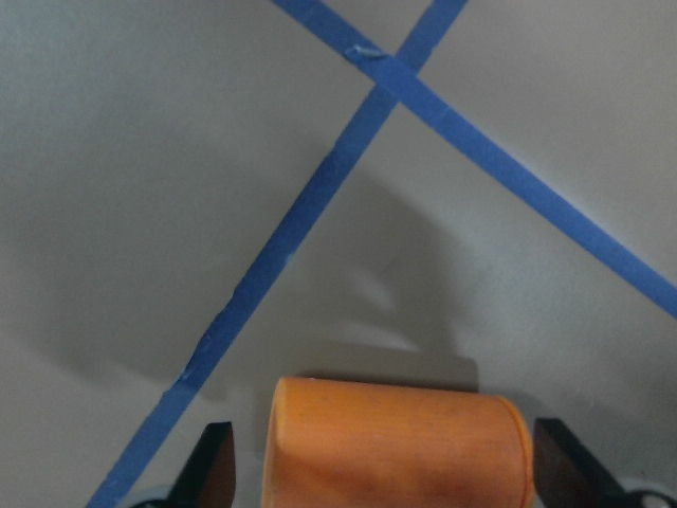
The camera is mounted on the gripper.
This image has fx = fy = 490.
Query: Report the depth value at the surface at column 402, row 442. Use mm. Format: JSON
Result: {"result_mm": 147}
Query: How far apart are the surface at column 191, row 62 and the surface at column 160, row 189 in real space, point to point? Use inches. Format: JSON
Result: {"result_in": 1.7}
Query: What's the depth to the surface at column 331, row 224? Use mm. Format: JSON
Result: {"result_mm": 173}
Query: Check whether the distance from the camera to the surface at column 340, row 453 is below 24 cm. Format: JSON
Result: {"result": true}
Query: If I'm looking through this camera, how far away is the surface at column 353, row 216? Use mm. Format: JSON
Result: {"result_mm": 173}
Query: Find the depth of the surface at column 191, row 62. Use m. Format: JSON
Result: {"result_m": 0.158}
